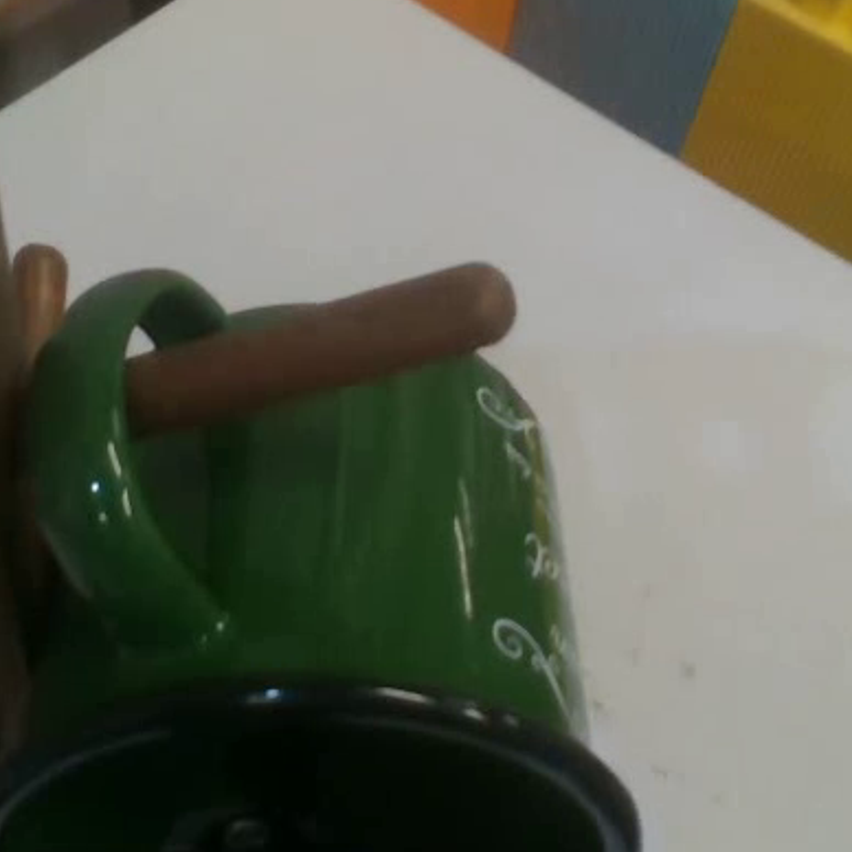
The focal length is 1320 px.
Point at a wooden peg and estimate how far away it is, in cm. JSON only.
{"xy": [321, 350], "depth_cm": 14.8}
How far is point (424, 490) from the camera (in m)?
0.171
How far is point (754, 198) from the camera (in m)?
1.038
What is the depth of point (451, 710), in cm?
15.2
